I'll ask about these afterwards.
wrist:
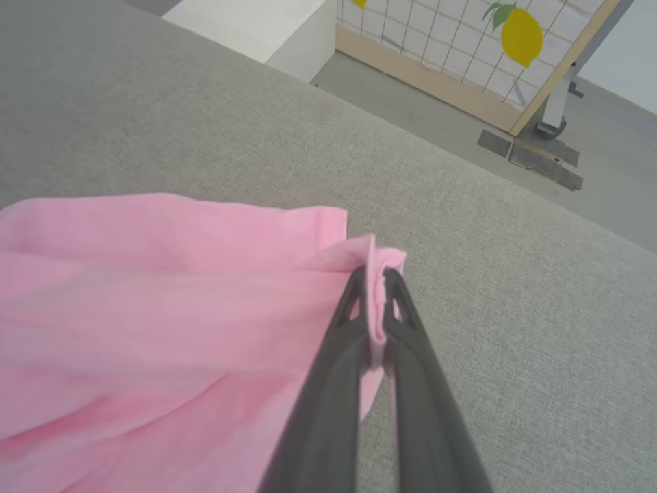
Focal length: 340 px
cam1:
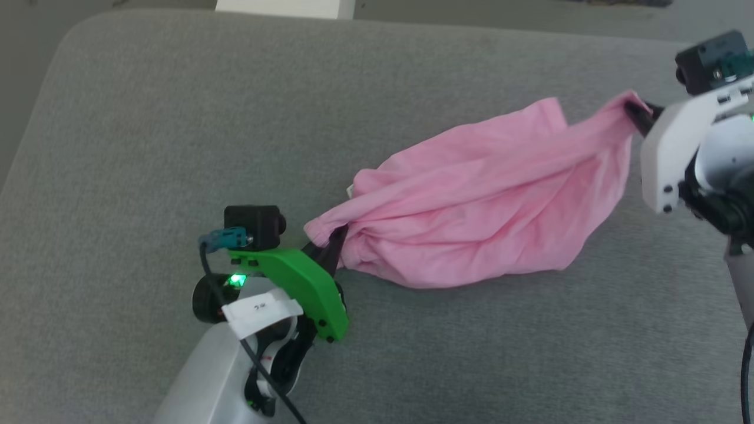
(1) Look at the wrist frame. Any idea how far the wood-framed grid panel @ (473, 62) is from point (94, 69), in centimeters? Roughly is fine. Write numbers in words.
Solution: Sixty-three centimetres.
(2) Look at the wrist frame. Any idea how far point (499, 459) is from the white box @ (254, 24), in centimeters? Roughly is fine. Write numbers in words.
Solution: Seventy-two centimetres.
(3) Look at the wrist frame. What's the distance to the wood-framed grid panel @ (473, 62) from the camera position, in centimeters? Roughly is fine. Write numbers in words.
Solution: Sixty-three centimetres.
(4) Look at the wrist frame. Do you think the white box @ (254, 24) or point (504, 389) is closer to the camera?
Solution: Point (504, 389).
